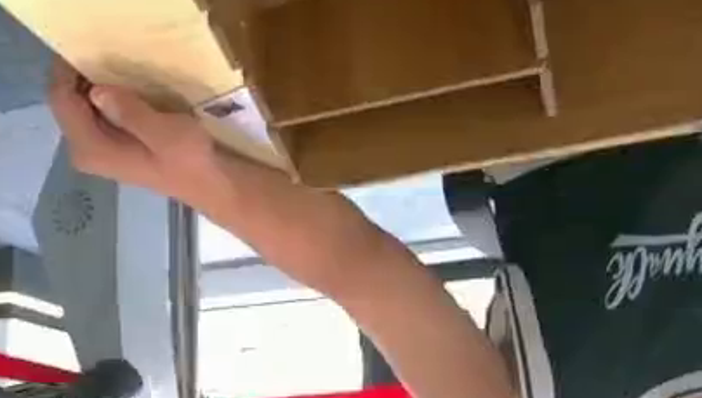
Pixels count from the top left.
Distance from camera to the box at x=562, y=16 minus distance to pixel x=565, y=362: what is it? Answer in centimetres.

-49.0 cm

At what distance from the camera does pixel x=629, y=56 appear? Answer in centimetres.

28.0 cm

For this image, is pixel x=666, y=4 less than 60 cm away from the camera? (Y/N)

Y

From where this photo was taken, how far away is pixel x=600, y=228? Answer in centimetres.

83.8 cm

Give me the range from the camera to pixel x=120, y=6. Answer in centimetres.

39.4 cm

